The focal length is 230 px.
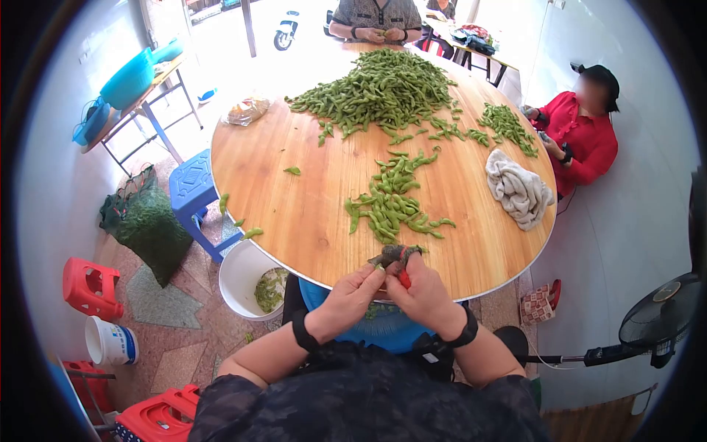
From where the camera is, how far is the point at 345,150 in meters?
0.51

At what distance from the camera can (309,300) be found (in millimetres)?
473

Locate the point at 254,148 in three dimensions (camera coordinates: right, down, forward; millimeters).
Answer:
(-268, -186, 494)

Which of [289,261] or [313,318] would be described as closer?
[313,318]

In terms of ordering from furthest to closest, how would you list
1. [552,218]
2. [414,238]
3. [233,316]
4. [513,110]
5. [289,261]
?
1. [233,316]
2. [513,110]
3. [552,218]
4. [414,238]
5. [289,261]

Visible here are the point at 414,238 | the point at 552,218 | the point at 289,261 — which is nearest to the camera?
the point at 289,261

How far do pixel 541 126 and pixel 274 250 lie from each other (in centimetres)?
125.6

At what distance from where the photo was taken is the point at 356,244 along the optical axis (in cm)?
40.7

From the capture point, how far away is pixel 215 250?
1.02 meters

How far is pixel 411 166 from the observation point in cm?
48.6

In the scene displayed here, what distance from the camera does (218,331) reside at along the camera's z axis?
0.93 meters

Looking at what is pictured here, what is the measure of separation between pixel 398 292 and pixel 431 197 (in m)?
0.25

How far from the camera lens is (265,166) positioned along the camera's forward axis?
0.47m

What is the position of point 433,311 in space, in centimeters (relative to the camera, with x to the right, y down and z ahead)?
(9.1, 11.3, 26.4)

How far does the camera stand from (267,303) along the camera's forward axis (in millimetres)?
1017

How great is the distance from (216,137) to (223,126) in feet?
0.15

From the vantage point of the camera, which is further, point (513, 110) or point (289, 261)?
point (513, 110)

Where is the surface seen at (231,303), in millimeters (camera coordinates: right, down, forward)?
(-483, 295, 693)

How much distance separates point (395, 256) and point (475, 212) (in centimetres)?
27.2

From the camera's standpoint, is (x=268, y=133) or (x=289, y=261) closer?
(x=289, y=261)

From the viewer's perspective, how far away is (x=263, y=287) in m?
1.04

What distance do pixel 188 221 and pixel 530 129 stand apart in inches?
65.21

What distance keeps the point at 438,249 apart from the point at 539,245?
30.1cm
